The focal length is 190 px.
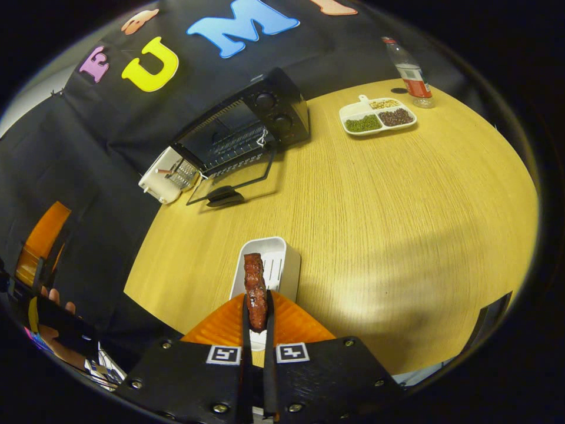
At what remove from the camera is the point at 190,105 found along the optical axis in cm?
59.1

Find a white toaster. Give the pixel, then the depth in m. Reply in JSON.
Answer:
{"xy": [162, 180], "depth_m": 0.529}

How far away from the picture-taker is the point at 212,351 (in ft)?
0.18

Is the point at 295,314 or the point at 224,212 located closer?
the point at 295,314

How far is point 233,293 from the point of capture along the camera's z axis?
0.615ft

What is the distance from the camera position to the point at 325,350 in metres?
0.06

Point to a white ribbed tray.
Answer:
[268, 265]

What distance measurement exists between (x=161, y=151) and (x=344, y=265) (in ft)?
3.27

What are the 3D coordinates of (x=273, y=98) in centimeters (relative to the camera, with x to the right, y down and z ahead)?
(-0.6, -22.2, 27.4)

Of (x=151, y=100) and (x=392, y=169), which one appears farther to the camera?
(x=151, y=100)

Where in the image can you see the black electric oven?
(247, 127)

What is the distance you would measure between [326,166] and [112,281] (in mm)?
1042

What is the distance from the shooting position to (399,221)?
183 millimetres

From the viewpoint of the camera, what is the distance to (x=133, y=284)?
1.407ft

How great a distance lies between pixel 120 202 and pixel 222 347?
115.2 cm

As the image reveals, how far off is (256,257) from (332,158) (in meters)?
0.25

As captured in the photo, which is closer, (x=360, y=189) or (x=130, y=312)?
(x=360, y=189)

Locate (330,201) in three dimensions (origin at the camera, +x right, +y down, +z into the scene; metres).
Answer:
(0.065, -0.017, 0.251)

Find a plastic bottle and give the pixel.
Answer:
(406, 70)

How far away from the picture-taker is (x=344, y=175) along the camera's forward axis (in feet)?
0.87

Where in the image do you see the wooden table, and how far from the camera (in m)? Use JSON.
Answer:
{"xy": [394, 206], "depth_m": 0.196}

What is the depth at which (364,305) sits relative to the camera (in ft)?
0.49
